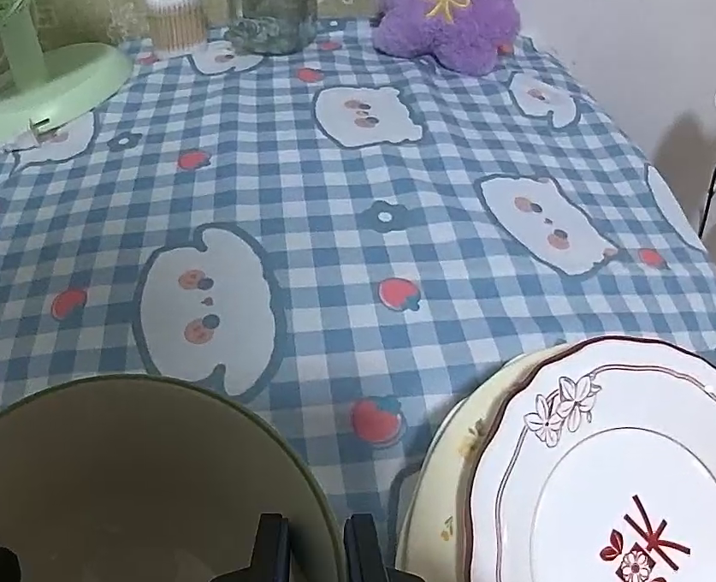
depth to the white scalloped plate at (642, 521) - 7.2 inches
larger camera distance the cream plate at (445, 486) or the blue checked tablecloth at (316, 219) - the blue checked tablecloth
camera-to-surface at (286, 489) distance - 4.4 inches
